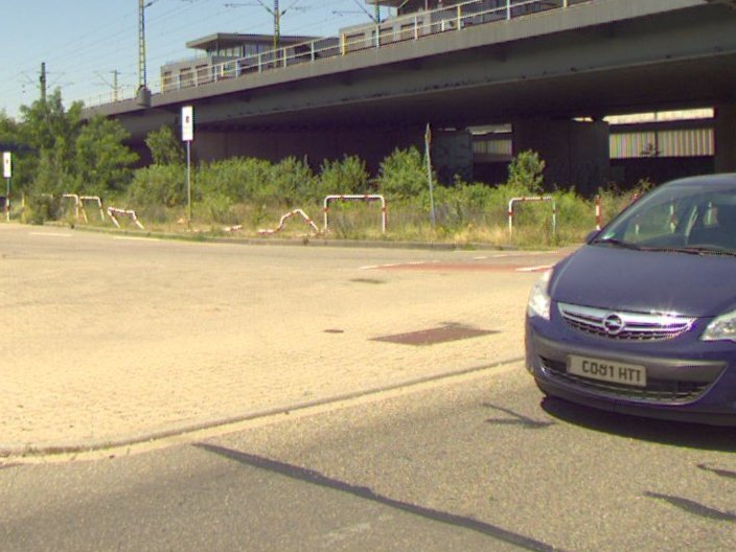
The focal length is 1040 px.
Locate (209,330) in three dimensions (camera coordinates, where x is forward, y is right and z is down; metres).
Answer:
(10.08, -1.53, 0.53)

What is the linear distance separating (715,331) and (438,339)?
3.91 meters

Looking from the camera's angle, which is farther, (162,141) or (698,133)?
(698,133)

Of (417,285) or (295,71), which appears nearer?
(417,285)

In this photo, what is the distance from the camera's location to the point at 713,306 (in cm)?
617

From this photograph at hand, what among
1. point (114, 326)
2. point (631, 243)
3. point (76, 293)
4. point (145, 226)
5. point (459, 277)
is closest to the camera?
point (631, 243)

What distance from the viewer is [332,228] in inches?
1030

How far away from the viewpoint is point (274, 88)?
183ft

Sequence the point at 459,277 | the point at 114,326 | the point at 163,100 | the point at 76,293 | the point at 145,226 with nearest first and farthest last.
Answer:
the point at 114,326 < the point at 76,293 < the point at 459,277 < the point at 145,226 < the point at 163,100

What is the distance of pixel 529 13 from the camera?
36.6m

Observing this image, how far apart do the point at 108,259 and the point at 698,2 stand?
71.1 feet

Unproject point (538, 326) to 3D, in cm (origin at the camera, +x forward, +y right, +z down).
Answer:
(672, 99, 28)

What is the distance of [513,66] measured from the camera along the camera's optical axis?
40427 millimetres

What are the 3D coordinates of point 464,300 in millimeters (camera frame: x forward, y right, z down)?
(13234, 1108, 265)

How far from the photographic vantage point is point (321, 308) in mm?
12174

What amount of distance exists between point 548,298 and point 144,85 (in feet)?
201

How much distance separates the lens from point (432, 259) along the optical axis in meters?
20.6

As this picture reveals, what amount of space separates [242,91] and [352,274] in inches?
1658

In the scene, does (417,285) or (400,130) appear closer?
(417,285)

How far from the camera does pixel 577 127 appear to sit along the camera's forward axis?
2777 inches

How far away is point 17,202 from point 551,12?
21457 mm

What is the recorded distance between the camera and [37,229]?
29840mm

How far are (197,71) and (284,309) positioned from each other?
49362mm
